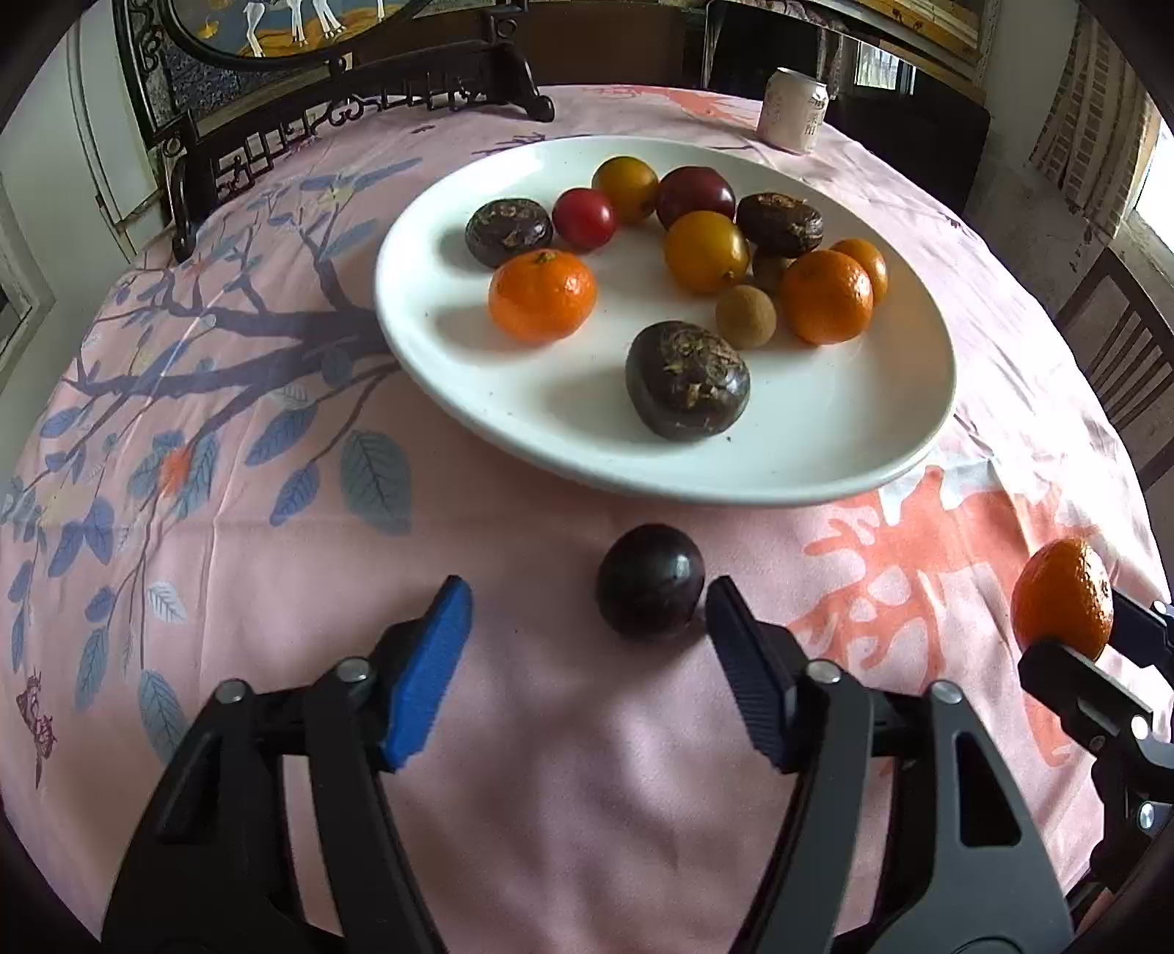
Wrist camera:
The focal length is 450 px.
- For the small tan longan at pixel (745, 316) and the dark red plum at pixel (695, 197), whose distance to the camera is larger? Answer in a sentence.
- Comparing the small tan longan at pixel (745, 316) with the dark red plum at pixel (695, 197), the object at greater depth is the dark red plum.
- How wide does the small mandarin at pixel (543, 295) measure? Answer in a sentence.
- The small mandarin at pixel (543, 295) is roughly 3.9 cm across.
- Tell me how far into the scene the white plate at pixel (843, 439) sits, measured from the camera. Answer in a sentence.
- The white plate at pixel (843, 439) appears at a camera distance of 14.4 cm.
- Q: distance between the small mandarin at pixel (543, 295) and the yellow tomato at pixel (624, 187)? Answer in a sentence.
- From the small mandarin at pixel (543, 295) to the yellow tomato at pixel (624, 187) it is 9.7 cm.
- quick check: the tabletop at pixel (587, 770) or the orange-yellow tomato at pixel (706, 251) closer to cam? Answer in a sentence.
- Out of the tabletop at pixel (587, 770) and the orange-yellow tomato at pixel (706, 251), closest to the camera is the tabletop.
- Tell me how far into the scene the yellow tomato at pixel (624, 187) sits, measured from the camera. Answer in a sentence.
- The camera is separated from the yellow tomato at pixel (624, 187) by 19.0 cm.
